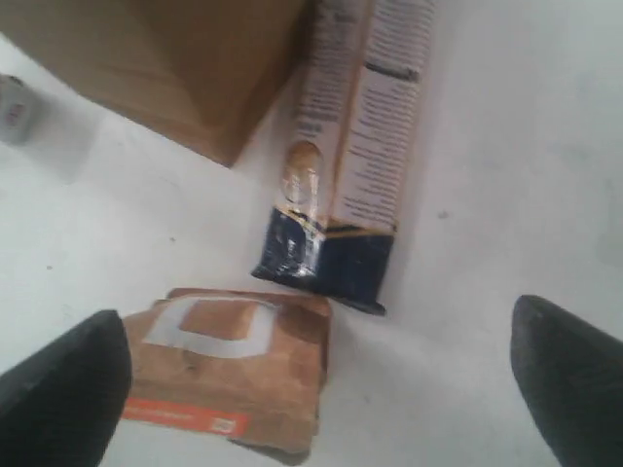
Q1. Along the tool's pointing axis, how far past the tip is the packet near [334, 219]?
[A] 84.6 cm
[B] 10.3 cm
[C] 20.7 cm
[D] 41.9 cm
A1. C

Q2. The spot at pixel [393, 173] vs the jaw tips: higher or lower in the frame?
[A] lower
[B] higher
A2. B

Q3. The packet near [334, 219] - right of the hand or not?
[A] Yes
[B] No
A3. A

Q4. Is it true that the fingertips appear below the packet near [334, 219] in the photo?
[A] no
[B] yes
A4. B

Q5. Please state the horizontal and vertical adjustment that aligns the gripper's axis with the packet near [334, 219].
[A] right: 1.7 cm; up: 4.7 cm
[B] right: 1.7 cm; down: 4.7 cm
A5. B

